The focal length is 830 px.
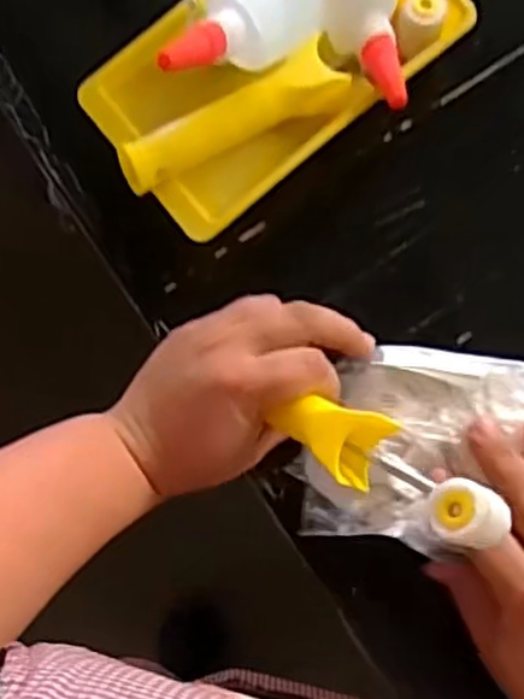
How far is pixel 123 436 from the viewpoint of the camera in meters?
0.423

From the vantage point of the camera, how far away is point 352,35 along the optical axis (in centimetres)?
53.2

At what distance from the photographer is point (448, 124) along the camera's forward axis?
1.825 feet

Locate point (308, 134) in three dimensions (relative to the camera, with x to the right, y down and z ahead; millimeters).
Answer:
(24, -118, 515)

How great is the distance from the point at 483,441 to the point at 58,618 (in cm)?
91.0

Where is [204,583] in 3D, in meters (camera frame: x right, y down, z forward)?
(-0.089, 0.367, 1.254)

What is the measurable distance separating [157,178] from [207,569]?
0.885 m

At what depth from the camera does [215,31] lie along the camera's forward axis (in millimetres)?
463

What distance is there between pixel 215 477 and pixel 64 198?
21.7 cm

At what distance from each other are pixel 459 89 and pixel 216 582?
0.888m

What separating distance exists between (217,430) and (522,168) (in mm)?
271

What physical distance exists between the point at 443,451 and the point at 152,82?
0.904 feet

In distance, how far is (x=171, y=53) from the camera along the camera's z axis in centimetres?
44.7

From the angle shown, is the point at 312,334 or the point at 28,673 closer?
the point at 28,673

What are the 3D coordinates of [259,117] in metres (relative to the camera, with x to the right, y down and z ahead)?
(-0.004, -0.125, 0.504)

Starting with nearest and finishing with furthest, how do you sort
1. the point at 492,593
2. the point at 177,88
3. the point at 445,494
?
1. the point at 445,494
2. the point at 492,593
3. the point at 177,88

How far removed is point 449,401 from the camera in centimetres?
45.5

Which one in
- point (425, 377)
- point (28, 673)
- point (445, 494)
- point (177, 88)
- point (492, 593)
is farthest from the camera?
point (177, 88)

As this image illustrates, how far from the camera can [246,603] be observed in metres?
1.263

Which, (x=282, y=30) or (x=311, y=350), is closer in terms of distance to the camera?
(x=311, y=350)

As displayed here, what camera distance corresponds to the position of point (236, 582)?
4.144 feet

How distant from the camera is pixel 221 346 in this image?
0.426m
